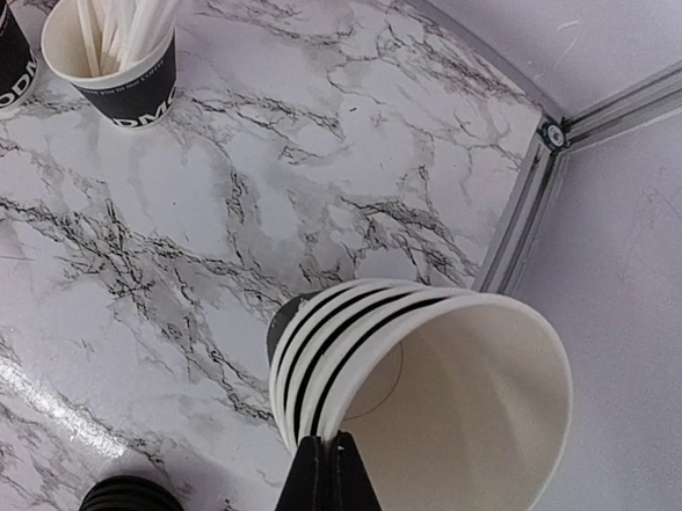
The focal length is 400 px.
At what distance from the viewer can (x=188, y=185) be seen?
0.961ft

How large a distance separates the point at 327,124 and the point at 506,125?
19.2cm

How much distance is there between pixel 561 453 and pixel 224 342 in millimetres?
244

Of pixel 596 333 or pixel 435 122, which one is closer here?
pixel 596 333

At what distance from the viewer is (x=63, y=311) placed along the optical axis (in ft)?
0.847

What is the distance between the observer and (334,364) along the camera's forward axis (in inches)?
4.07

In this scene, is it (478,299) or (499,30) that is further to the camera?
(499,30)

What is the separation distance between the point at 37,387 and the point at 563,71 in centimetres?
59.8

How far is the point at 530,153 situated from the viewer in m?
0.399

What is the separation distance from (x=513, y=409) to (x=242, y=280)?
219 mm

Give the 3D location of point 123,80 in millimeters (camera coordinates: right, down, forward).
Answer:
(-126, -102, 194)

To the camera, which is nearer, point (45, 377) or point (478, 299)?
point (478, 299)

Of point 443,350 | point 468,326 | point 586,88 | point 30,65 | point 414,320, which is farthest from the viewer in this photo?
point 586,88

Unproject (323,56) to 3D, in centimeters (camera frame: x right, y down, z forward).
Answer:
(-1.5, -18.1, 33.3)

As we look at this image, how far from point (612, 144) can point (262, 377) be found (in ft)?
1.409

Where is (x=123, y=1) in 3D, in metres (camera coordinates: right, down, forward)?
(-0.100, -0.119, 0.141)

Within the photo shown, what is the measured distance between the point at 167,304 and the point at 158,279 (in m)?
0.020

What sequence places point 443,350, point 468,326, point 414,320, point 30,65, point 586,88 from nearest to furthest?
1. point 414,320
2. point 468,326
3. point 443,350
4. point 30,65
5. point 586,88

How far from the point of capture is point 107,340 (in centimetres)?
26.6

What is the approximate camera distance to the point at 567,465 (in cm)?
22.9

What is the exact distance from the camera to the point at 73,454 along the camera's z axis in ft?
0.810

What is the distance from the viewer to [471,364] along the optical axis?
0.149 metres

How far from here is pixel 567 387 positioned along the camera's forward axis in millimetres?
108
